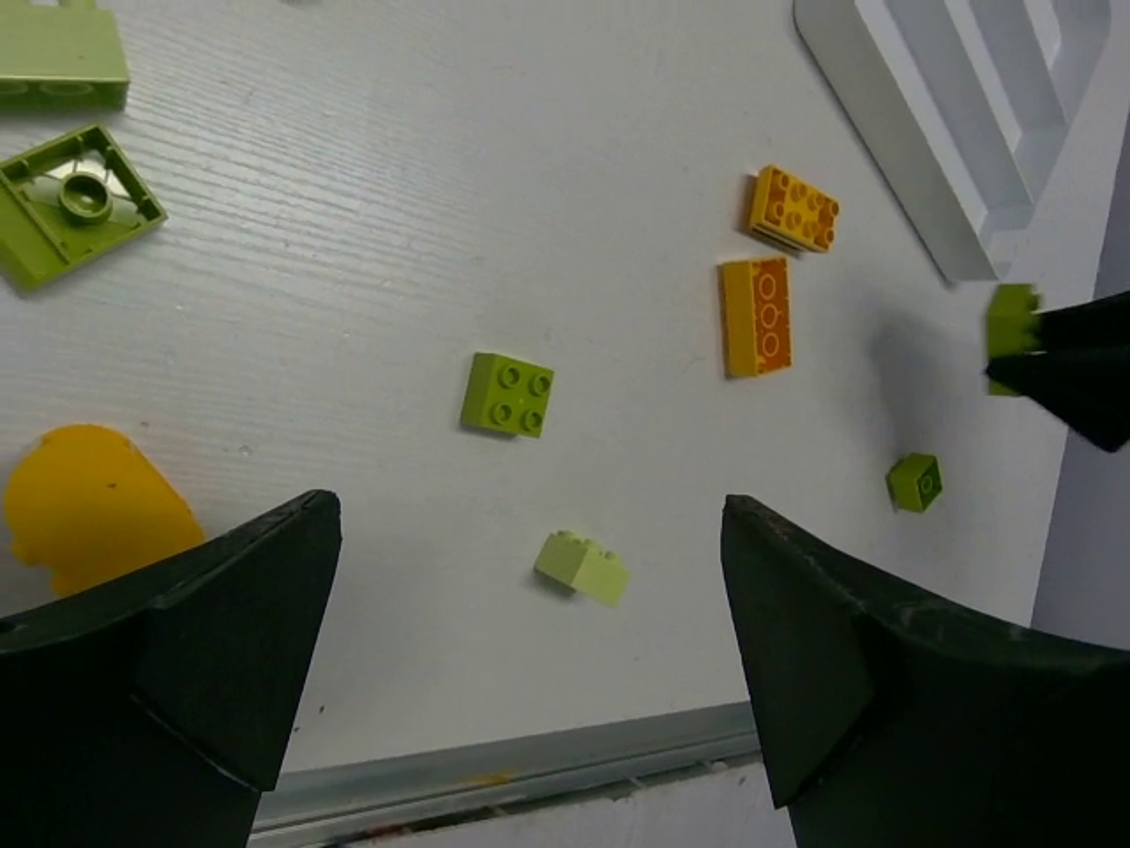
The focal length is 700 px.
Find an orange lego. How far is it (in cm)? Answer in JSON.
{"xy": [754, 283], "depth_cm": 37.6}
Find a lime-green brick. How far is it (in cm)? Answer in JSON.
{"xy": [574, 560], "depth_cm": 32.3}
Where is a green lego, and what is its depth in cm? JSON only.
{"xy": [76, 202], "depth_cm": 20.8}
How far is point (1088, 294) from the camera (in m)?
0.685
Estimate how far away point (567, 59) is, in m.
0.315
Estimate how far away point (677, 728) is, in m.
0.421
